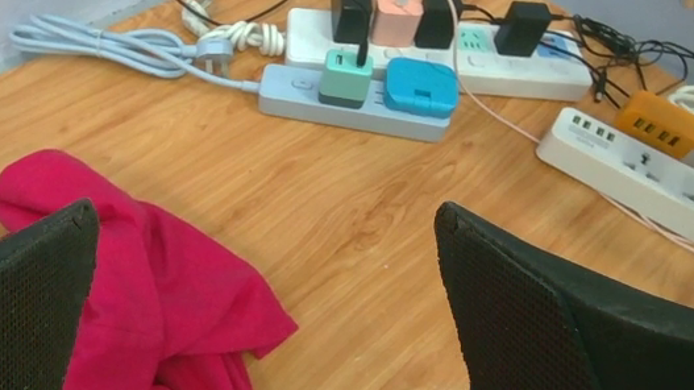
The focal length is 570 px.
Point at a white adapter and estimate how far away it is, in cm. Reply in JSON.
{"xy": [652, 183], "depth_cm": 46.8}
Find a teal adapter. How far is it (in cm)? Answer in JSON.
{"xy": [347, 78], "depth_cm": 48.3}
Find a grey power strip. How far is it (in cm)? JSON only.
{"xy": [289, 84], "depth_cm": 52.4}
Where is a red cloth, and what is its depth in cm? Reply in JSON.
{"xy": [183, 310], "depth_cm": 34.5}
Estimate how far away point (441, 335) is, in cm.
41.4
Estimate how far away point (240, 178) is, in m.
0.490
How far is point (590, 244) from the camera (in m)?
0.470
